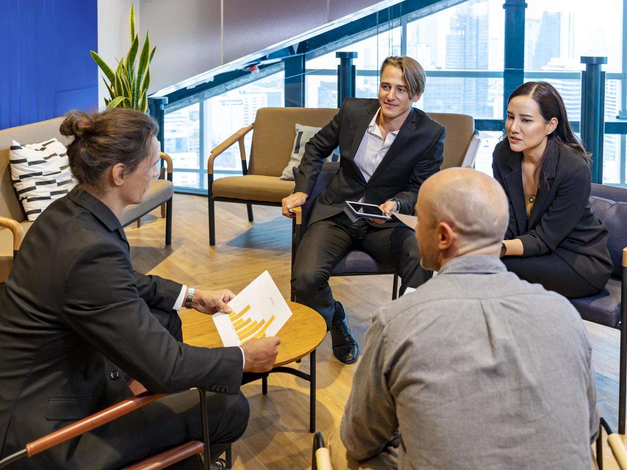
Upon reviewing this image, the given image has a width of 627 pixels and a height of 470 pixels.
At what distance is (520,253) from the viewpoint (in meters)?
2.85

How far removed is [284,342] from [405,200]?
1.40 metres

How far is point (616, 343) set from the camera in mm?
3516

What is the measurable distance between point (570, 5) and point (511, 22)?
0.45 m

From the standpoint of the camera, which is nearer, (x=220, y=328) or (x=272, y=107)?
(x=220, y=328)

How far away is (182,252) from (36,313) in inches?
136

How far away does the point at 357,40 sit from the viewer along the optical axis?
6.06 m

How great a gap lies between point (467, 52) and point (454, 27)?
238 millimetres

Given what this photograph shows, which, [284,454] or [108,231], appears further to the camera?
[284,454]

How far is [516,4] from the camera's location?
5.42 m

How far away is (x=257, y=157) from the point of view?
5.47 m

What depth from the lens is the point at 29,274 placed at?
5.54 ft

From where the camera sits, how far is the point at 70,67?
5.67 meters

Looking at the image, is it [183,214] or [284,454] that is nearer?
[284,454]

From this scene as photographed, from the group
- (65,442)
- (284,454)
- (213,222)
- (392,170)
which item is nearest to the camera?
(65,442)

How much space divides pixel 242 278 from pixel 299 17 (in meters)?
2.90

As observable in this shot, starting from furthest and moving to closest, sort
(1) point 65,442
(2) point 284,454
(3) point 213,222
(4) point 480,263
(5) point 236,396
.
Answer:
(3) point 213,222 → (2) point 284,454 → (5) point 236,396 → (1) point 65,442 → (4) point 480,263

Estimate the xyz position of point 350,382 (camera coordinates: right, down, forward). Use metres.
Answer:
(0.17, 0.68, 3.19)

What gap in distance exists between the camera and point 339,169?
12.0 ft

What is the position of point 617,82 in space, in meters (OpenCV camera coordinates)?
(2.36, -1.19, 5.31)

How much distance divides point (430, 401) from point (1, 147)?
353 centimetres

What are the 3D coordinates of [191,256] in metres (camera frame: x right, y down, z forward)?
(-0.89, 0.16, 5.02)

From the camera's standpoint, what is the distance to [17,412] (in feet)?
5.46
